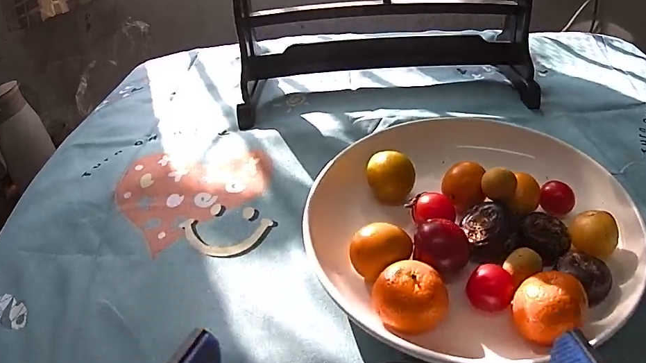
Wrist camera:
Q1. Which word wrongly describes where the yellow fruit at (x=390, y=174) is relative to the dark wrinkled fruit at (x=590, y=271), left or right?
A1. Right

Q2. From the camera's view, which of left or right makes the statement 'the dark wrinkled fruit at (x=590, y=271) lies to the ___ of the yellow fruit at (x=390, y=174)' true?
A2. Right

